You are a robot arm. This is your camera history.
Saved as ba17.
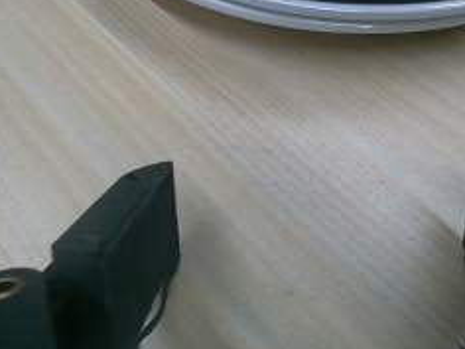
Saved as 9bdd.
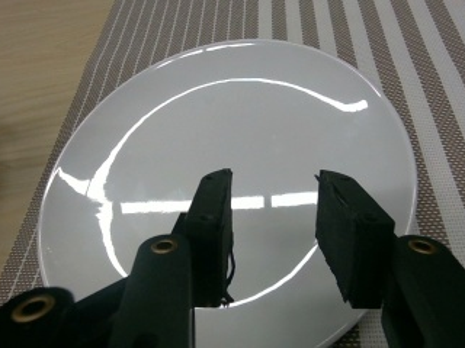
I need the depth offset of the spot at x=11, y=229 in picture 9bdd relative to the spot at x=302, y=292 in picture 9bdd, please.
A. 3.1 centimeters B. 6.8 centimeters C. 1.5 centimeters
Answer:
B
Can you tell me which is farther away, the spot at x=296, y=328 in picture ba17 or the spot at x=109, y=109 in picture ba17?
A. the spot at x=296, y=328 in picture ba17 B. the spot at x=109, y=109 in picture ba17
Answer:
B
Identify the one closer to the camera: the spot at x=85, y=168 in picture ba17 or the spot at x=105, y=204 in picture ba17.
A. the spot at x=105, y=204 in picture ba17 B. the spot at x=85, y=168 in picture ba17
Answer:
A
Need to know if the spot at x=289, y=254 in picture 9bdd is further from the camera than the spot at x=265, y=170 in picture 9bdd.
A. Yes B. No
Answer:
B
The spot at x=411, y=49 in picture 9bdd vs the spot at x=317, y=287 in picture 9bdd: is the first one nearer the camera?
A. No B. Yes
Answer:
A
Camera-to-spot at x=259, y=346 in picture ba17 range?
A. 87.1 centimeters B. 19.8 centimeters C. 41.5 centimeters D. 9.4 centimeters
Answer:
D
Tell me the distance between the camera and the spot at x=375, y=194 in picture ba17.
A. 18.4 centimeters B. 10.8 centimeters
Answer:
B
